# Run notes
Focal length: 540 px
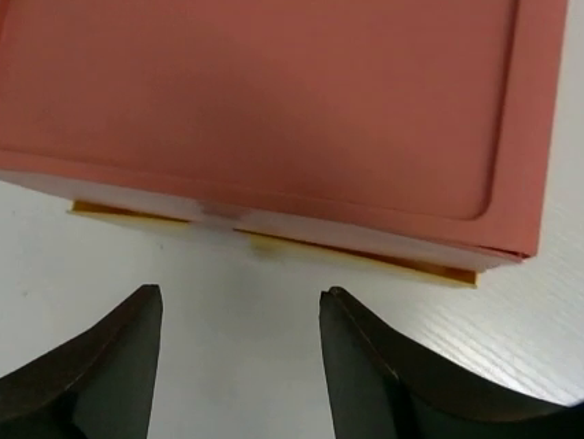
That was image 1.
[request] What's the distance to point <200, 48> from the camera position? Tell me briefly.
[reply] About 16.5cm.
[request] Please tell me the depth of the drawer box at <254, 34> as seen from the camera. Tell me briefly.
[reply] It's 16.3cm away.
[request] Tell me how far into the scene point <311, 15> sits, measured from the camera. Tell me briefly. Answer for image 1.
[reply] Approximately 16.1cm.
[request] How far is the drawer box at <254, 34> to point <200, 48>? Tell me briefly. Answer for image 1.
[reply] I get 1.7cm.
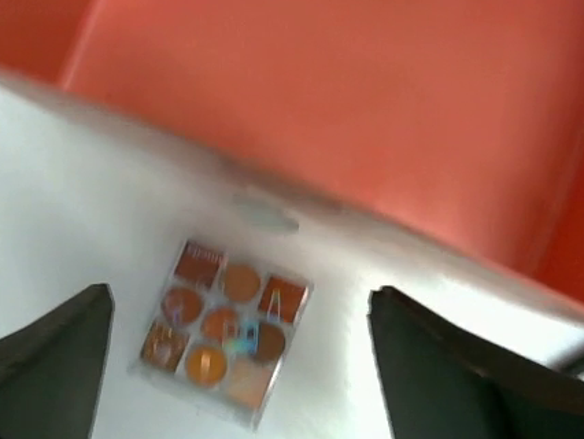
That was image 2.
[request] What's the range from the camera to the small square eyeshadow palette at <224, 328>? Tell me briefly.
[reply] 24.8cm or so.
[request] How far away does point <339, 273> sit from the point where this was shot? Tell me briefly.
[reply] The depth is 25.5cm.
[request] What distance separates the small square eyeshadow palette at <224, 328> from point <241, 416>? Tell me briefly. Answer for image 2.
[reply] The distance is about 4.0cm.
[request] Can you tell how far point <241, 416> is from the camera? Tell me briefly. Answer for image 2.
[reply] About 24.4cm.
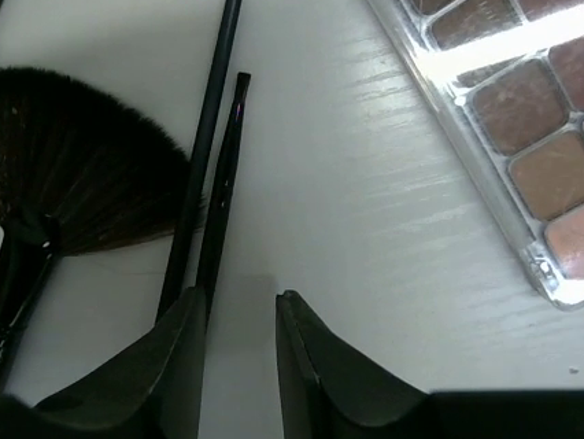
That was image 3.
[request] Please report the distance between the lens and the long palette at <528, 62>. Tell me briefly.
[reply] It's roughly 14.3cm from the lens.
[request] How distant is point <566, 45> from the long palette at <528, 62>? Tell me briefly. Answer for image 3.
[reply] ~1.0cm
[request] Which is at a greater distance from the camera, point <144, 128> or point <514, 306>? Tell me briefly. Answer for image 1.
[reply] Probably point <514, 306>.
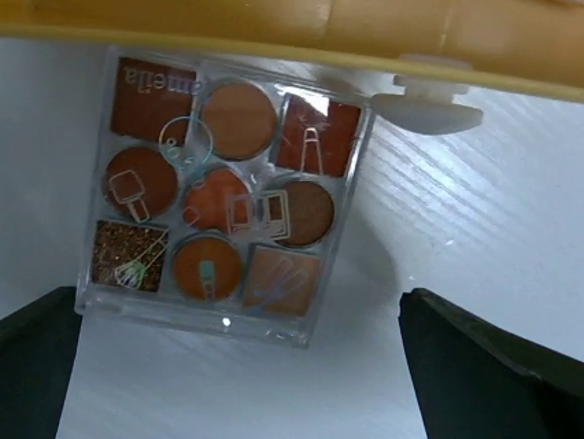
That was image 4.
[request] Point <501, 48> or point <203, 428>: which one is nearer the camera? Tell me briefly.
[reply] Point <501, 48> is the nearer one.
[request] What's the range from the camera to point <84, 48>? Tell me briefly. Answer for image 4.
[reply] Roughly 12.1cm from the viewpoint.
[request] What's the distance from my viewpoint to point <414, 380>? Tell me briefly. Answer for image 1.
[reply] Looks like 8.4cm.
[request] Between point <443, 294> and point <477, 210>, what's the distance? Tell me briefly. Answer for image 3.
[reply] Somewhere around 2.6cm.
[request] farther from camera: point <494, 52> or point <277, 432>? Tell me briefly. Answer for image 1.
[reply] Point <277, 432> is deeper.
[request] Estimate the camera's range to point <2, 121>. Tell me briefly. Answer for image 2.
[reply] Its depth is about 26.0cm.
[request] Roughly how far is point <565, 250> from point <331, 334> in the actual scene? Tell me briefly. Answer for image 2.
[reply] roughly 11.2cm
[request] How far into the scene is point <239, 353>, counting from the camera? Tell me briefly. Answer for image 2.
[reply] Maybe 24.7cm.
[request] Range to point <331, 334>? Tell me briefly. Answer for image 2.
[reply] It's about 25.2cm away.
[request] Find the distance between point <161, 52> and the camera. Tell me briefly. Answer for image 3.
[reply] Estimated at 14.5cm.
